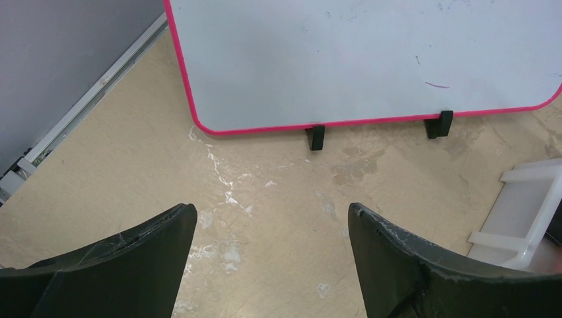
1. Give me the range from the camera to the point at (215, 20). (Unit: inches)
9.8 in
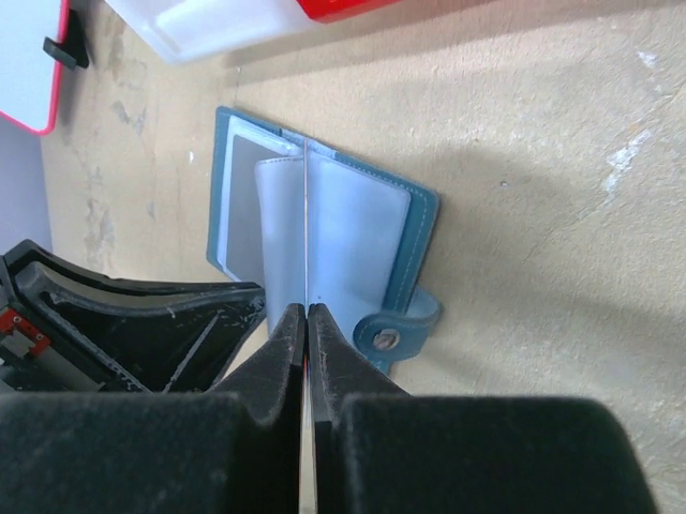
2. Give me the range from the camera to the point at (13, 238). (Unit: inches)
24.6 in
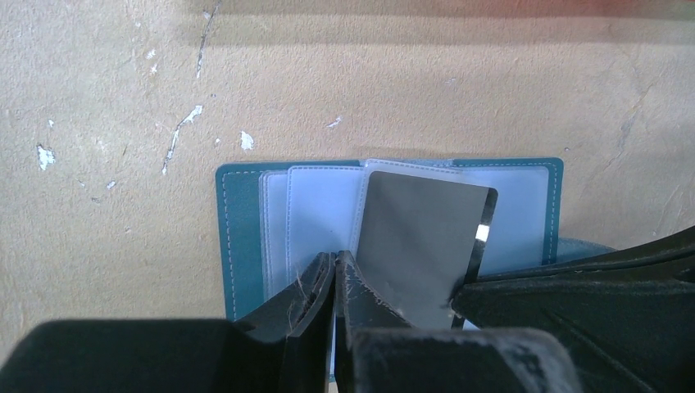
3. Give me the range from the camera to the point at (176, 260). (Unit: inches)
5.7 in
